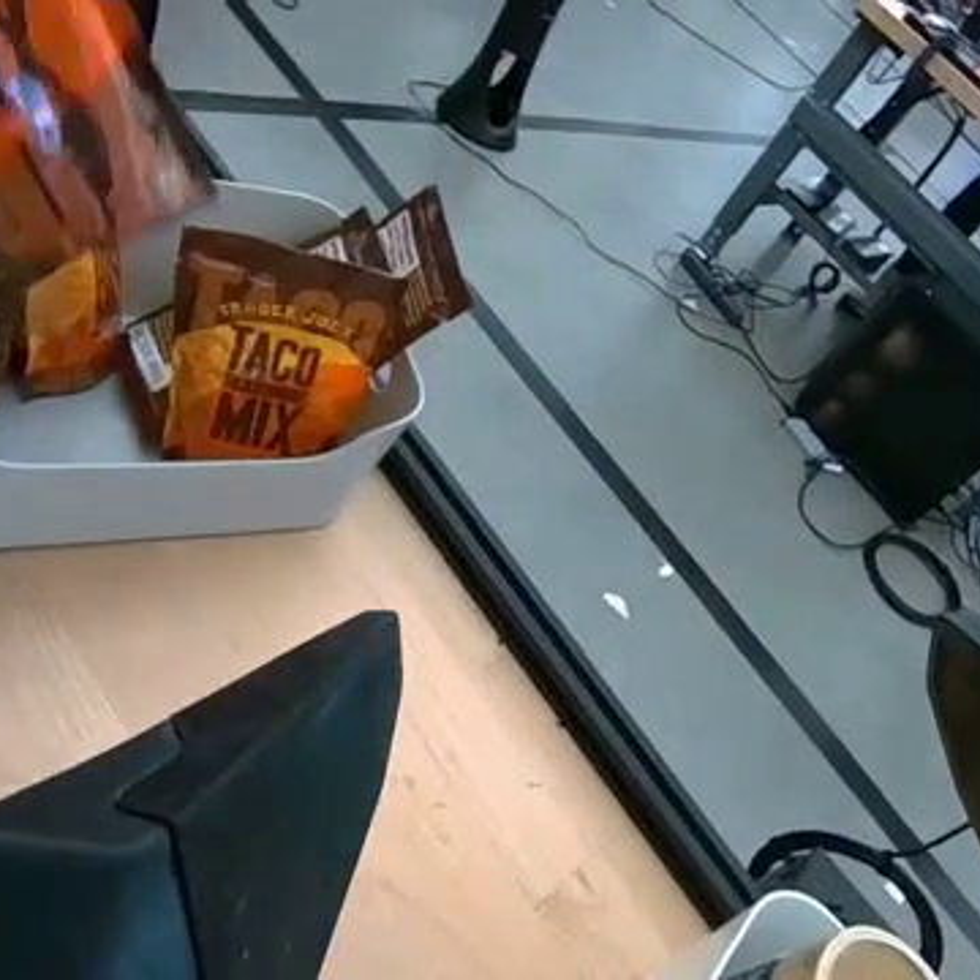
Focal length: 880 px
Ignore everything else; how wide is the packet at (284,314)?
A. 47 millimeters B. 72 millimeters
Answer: B.
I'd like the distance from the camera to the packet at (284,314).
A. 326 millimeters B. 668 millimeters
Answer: A.
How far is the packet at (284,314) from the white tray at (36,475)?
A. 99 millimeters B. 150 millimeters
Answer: A.
